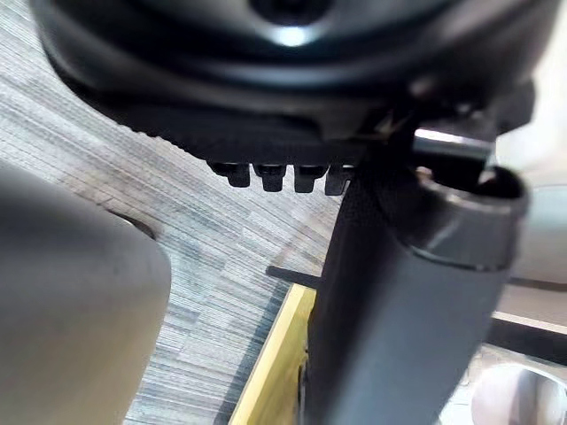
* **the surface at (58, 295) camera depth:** 13.1 cm
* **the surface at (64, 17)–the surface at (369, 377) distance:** 7.3 cm
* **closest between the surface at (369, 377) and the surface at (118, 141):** the surface at (369, 377)
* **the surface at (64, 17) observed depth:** 3.7 cm
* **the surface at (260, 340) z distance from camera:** 63.5 cm
